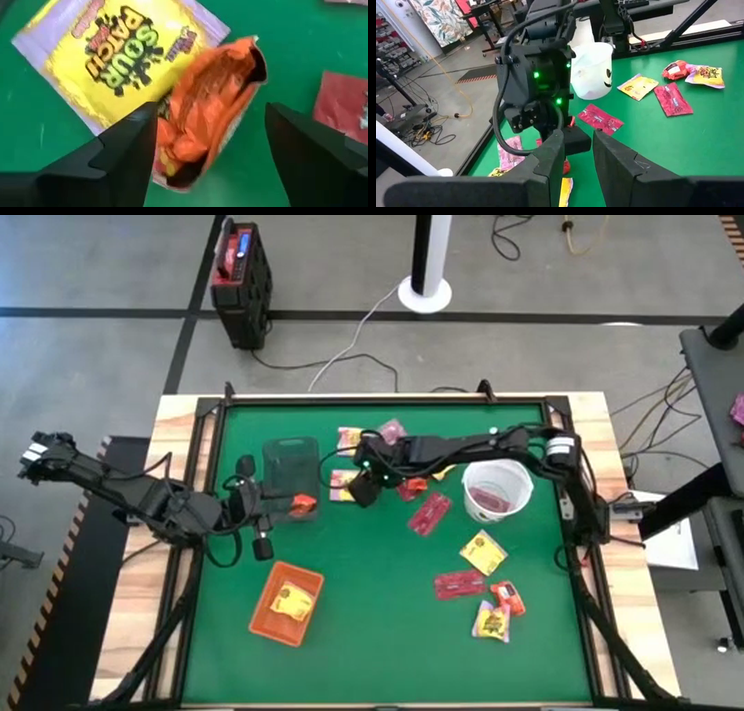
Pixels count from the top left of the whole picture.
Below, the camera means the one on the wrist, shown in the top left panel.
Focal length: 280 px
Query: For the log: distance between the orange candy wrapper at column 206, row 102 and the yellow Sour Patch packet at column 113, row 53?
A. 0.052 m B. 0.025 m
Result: A
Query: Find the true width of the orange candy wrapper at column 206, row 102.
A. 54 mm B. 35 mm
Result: B
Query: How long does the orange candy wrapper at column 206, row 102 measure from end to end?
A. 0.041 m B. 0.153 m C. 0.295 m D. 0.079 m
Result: D
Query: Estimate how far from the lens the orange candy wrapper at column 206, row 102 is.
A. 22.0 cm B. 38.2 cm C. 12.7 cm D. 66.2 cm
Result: C
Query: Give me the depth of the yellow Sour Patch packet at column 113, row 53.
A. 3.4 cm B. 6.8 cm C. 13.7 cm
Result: C
